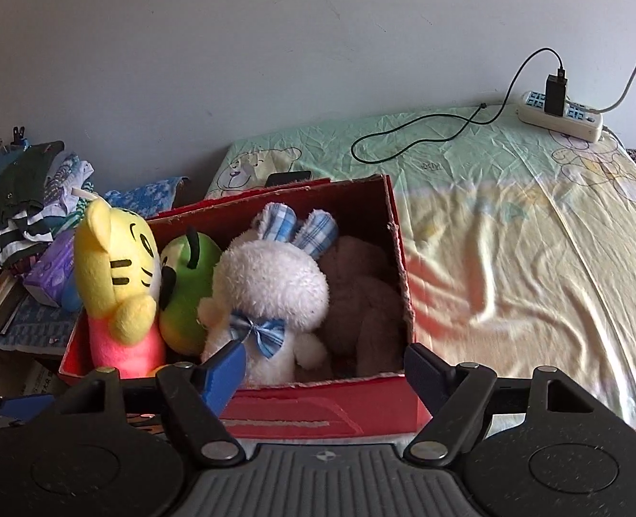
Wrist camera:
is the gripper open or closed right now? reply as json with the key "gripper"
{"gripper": "open"}
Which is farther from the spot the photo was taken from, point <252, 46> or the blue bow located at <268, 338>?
point <252, 46>
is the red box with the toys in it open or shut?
the red box is open at the top.
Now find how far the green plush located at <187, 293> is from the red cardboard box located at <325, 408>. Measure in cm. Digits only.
15.5
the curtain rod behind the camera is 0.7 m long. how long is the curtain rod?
the curtain rod is 0.7 m long.
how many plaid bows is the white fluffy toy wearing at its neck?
it's wearing one plaid bow at its neck.
